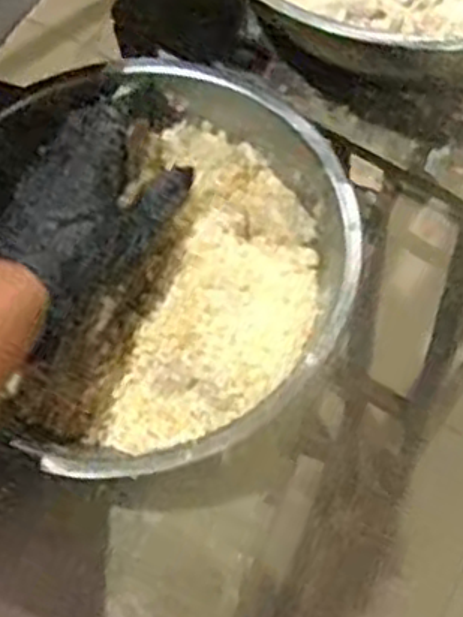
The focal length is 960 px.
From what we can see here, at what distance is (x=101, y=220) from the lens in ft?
1.574

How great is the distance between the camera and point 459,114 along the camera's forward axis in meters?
0.597

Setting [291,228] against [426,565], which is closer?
[291,228]

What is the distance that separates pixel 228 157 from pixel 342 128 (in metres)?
0.085

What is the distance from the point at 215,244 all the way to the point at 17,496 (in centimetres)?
17.0

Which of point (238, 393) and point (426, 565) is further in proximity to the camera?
point (426, 565)

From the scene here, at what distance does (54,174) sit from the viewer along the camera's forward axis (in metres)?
0.501

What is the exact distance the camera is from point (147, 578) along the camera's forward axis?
1.675 ft

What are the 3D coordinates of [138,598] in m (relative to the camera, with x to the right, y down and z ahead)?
(-0.047, 0.149, 0.506)

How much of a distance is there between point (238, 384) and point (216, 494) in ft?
0.216

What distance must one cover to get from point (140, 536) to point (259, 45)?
32.3 cm

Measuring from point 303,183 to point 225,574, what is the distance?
219mm

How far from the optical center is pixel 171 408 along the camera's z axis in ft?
1.695

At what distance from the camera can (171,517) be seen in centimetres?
52.4

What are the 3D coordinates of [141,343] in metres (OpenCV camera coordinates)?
(-0.048, 0.019, 0.524)

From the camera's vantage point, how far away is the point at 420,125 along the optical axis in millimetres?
601

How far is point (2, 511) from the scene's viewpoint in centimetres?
50.6

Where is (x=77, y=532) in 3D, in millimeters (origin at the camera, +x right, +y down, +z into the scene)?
(-80, 117, 515)

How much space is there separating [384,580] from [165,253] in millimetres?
791

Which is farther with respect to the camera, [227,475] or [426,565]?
[426,565]

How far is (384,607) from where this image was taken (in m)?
1.191
